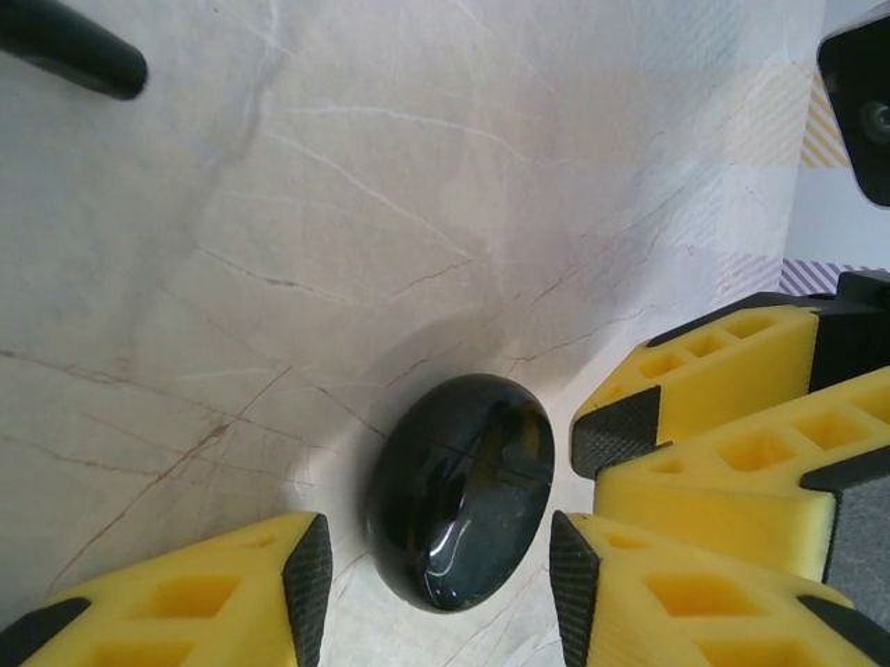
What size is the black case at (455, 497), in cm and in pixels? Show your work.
Actual span ≈ 4.5 cm
Edge pixels: (411, 592), (511, 381)
Span in pixels = √((511 - 411)² + (592 - 381)²) = 233 px
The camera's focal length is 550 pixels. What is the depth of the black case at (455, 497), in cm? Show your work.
Distance = focal length · actual span / span in pixels = 550 · 4.5 / 233 = 10.6 cm
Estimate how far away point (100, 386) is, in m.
0.065
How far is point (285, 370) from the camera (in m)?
0.086
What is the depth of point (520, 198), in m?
0.128
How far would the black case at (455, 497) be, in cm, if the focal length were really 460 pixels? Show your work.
Distance = focal length · actual span / span in pixels = 460 · 4.5 / 233 = 8.9 cm
